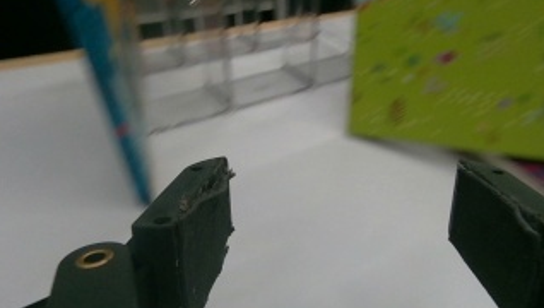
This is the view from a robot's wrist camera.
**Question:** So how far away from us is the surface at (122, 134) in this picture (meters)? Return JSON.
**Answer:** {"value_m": 0.18}

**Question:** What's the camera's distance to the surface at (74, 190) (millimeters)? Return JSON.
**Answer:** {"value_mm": 226}

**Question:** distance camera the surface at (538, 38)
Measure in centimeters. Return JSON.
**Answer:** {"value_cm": 19}

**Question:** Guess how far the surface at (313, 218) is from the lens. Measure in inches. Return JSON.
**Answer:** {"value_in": 8}

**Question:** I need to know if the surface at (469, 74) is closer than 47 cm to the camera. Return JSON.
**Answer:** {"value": true}

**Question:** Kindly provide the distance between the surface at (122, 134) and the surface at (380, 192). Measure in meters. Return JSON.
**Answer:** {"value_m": 0.15}

